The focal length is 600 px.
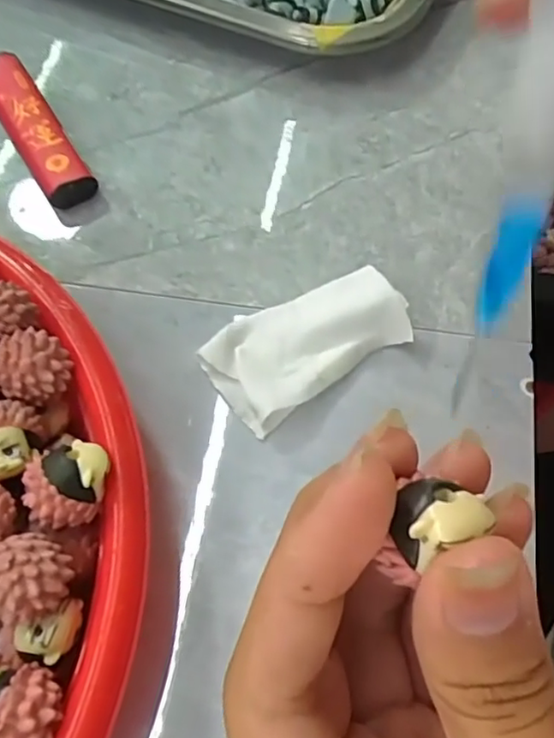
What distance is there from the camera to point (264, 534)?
169 mm

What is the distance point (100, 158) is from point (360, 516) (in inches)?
7.63

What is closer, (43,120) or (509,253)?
(509,253)

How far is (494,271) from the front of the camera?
8.9 centimetres

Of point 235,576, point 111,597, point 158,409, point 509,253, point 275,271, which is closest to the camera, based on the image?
point 509,253

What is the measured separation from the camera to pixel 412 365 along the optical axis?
0.634ft

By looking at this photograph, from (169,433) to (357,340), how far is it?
65 mm

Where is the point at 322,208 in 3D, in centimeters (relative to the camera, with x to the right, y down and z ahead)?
(1.7, -5.8, 22.2)

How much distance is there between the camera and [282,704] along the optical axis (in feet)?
0.299

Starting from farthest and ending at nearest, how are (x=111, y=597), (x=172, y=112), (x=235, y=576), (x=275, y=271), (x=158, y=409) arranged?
(x=172, y=112) > (x=275, y=271) > (x=158, y=409) > (x=235, y=576) > (x=111, y=597)

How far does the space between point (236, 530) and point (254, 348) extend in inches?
2.26

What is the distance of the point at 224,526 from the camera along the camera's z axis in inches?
6.72

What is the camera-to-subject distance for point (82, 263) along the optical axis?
212 mm

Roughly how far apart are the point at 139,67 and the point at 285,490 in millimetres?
191

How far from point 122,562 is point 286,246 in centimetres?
12.2

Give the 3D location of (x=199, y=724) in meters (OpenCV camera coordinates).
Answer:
(-0.020, 0.089, 0.147)

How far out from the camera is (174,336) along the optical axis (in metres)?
0.199

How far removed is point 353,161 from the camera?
0.761ft

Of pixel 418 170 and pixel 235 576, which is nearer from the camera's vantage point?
pixel 235 576

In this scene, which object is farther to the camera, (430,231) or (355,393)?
(430,231)

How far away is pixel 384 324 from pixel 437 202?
2.48 inches

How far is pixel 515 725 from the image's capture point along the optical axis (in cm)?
8.5

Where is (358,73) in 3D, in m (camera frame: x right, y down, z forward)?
(0.034, -0.122, 0.255)
